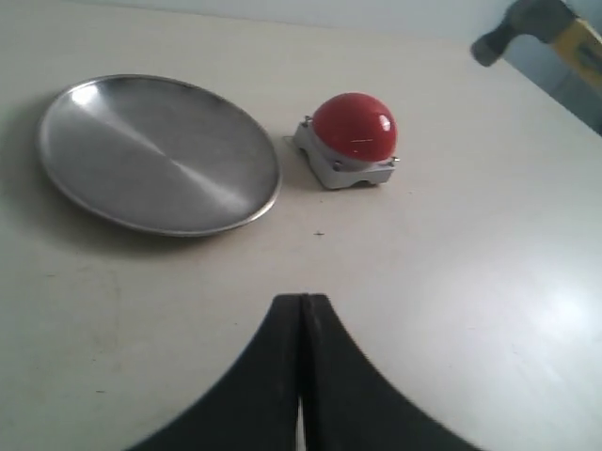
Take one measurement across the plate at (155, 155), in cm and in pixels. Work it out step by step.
Physical span ≈ 18.0 cm
Opposite edges: (38, 130), (279, 181)
Span in pixels = √((279 - 38)² + (181 - 130)²) = 246 px
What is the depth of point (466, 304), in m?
0.381
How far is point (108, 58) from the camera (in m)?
0.454
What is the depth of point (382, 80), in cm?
64.6
